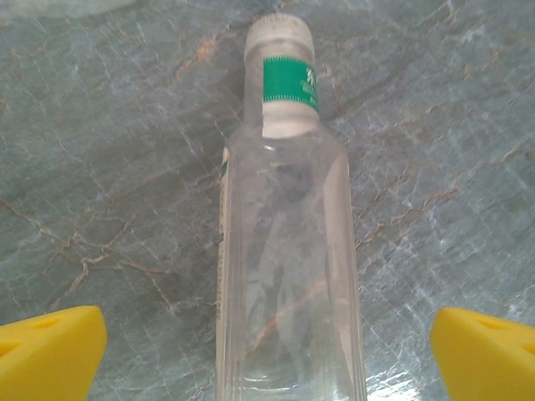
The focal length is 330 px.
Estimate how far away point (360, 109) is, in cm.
22.4
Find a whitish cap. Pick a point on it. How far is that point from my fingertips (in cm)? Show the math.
Where the fingertips would meet: pixel (267, 322), depth ≈ 9.4 cm
Whitish cap: pixel (272, 27), depth ≈ 17.6 cm
Ahead = object depth - fingertip depth = 17.6 - 9.4 = 8.2 cm
Right of the fingertips ≈ 0.3 cm
Down from the fingertips ≈ -12.9 cm
Total distance = sqrt(ahead^2 + right^2 + down^2) = sqrt(8.2^2 + 0.3^2 + (-12.9)^2) = 15.3 cm
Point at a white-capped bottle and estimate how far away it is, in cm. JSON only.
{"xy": [270, 208], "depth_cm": 14.2}
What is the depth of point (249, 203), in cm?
14.2
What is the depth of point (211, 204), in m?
0.195
